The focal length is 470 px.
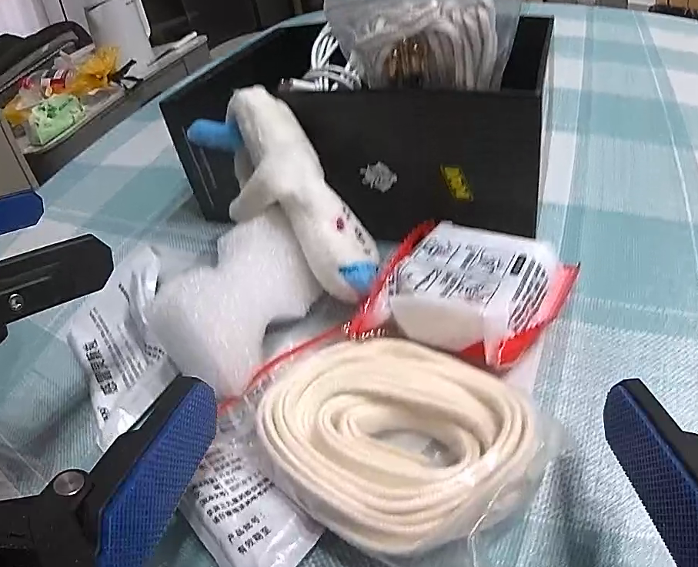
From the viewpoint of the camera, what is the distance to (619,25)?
1.319 feet

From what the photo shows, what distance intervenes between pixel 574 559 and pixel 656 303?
10.4 centimetres

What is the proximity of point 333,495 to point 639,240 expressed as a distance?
0.543 ft

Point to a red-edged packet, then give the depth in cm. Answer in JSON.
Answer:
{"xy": [474, 289], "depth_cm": 14.5}

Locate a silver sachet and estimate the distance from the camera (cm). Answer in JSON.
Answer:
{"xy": [120, 358], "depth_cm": 19.0}

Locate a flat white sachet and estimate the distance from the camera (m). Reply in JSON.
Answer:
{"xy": [251, 528], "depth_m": 0.115}

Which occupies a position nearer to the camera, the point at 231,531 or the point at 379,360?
the point at 231,531

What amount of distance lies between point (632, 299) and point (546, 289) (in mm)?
46

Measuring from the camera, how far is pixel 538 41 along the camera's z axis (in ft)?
0.70

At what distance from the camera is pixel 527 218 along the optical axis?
0.17 meters

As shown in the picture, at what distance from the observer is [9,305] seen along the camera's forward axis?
11.2 cm

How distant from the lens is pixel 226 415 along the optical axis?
0.14 meters

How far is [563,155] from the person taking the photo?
23.7cm

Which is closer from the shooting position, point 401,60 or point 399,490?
point 399,490

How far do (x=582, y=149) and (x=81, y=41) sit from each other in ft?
6.88

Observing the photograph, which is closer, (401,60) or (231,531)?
(231,531)

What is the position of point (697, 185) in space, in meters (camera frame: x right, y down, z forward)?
(0.183, -0.050, 0.196)

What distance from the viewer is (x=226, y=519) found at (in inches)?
4.57

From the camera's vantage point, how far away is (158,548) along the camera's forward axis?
0.13 meters

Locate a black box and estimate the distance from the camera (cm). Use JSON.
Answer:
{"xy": [435, 158], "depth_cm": 17.1}

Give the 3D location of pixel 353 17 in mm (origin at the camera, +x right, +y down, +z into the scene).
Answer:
(-1, -102, 161)
